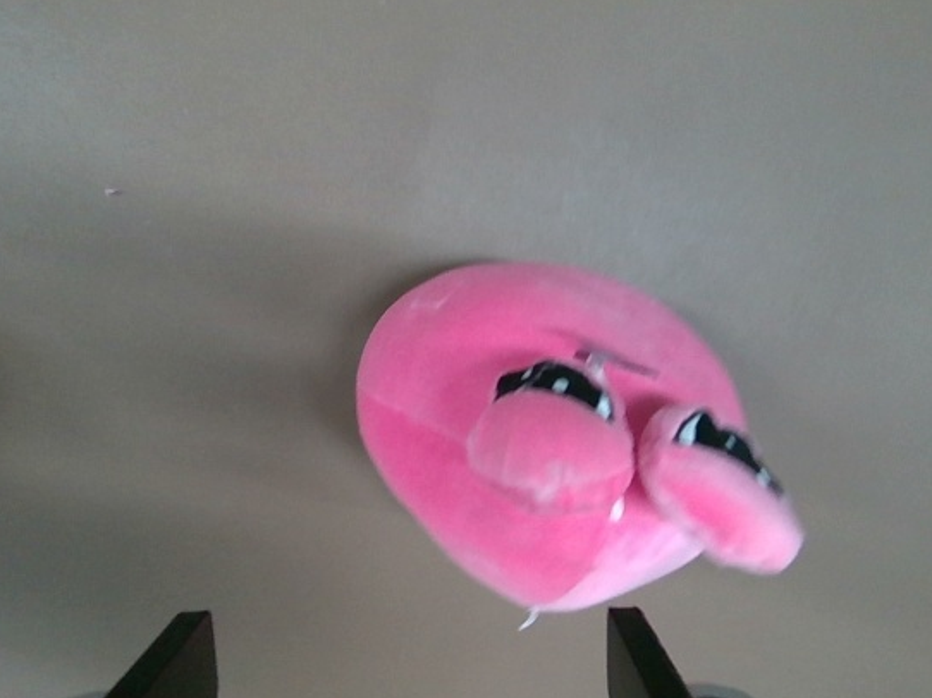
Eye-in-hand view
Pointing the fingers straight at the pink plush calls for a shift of 4.0 cm to the right and 4.2 cm up.
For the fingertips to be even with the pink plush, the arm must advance 3.8 cm.
